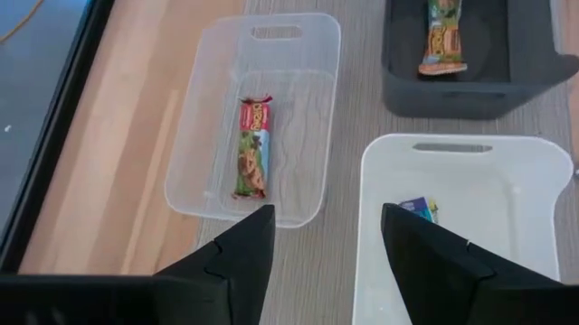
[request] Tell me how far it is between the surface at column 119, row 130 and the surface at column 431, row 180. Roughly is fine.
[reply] Somewhere around 15 inches.
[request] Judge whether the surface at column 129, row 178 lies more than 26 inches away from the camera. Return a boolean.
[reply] False
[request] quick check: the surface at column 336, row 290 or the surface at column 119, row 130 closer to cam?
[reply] The surface at column 336, row 290 is closest.
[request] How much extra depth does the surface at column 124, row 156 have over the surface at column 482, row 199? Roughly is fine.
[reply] 4 inches farther.
